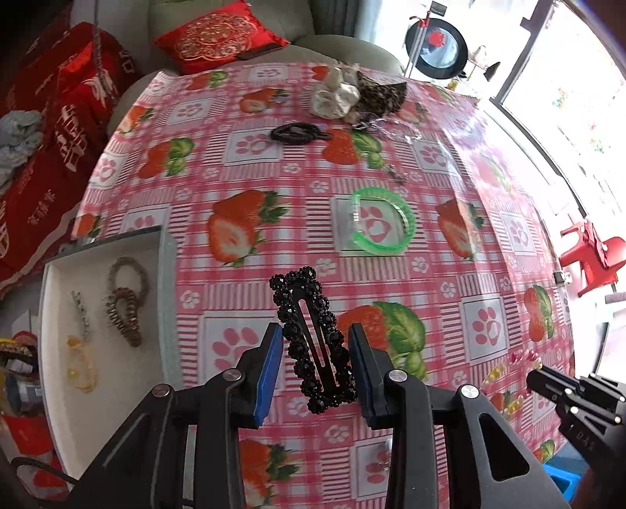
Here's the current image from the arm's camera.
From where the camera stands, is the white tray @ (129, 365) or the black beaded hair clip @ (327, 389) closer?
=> The black beaded hair clip.
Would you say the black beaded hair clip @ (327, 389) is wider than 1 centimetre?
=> Yep.
